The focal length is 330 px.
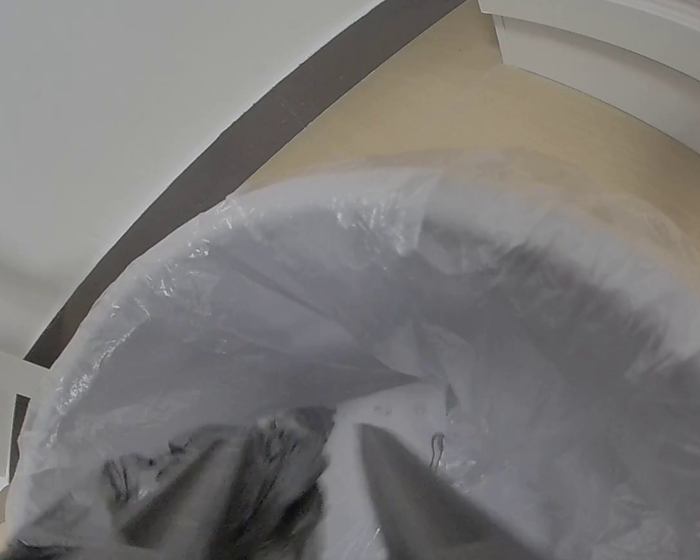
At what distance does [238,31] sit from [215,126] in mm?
151

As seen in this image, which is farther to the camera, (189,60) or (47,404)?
(189,60)

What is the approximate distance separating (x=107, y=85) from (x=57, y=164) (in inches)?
5.86

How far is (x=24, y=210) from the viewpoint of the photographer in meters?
0.37

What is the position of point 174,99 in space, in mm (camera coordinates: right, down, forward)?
(-254, -267, 406)

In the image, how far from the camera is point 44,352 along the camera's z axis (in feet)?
1.79

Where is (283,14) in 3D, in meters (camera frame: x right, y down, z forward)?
(-0.087, -0.393, 0.398)

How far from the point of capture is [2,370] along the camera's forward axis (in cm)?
15.7

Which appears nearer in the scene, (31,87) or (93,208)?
(31,87)

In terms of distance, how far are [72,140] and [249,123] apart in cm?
28.1

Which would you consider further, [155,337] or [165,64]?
[165,64]

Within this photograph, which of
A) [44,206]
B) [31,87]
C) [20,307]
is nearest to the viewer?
[31,87]

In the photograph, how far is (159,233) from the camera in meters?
0.53

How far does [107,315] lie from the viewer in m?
0.11

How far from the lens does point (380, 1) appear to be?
0.45m

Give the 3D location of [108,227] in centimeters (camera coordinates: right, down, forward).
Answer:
(-41.5, -8.6, 47.6)

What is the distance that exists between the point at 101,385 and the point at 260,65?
1.675 ft

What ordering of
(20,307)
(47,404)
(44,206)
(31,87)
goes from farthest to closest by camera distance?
(20,307), (44,206), (31,87), (47,404)

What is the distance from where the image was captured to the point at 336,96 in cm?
52.7

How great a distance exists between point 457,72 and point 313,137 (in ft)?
0.82

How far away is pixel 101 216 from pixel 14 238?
168mm

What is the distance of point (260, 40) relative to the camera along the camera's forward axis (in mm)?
411

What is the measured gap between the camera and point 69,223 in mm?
432
